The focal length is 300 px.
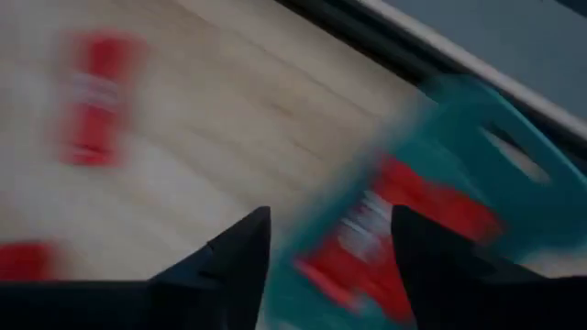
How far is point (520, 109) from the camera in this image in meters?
0.187

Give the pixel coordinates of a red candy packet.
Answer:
[385, 228]

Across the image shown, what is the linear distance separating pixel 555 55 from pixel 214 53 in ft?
0.791

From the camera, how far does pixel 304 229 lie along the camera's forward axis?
0.195 m

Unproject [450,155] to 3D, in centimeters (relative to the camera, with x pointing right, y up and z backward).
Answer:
(10.3, 0.7, -19.6)

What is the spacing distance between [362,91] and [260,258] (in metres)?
0.153

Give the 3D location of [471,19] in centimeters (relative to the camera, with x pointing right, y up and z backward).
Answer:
(12.7, 10.6, -21.3)

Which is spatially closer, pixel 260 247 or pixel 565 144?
pixel 260 247

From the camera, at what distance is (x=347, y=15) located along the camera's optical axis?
197mm

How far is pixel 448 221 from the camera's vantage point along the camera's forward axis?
0.626ft

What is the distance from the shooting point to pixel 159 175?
201 mm

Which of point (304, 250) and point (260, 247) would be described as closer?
point (260, 247)

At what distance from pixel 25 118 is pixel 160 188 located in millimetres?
111

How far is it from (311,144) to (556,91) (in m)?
0.174

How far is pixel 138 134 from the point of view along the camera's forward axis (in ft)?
0.672

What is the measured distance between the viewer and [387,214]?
0.193m

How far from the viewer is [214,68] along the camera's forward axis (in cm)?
20.9
